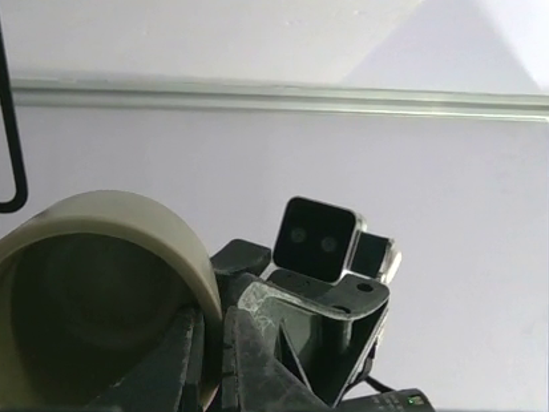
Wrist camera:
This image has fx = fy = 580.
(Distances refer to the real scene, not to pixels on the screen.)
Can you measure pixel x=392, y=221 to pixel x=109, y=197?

72.3 cm

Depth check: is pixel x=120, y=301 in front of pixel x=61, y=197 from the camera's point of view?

yes

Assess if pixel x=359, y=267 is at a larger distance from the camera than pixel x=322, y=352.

yes

